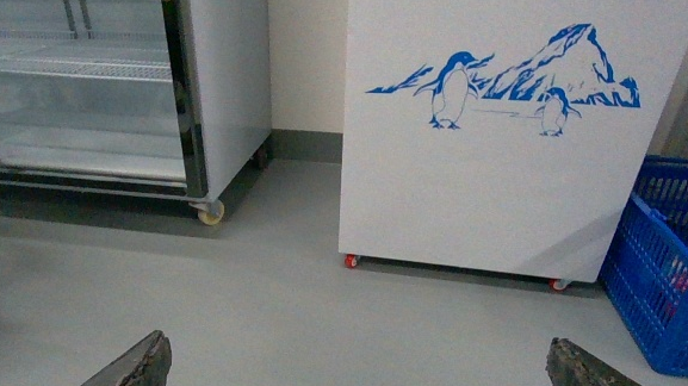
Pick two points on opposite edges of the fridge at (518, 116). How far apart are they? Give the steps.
Physical size ≈ 49.0 cm
Opposite edges: (346, 110), (657, 122)
Size in pixels = sqrt((657 - 346)^2 + (122 - 110)^2) = 311 px
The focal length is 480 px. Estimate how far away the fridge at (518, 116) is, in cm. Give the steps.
Depth = focal length * physical size / size in pixels = 480 * 49.0 / 311 = 75.6 cm
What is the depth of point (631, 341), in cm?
85.1
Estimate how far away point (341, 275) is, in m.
1.010
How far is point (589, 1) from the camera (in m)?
0.675
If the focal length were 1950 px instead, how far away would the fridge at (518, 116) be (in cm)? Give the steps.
Depth = focal length * physical size / size in pixels = 1950 * 49.0 / 311 = 307.2 cm
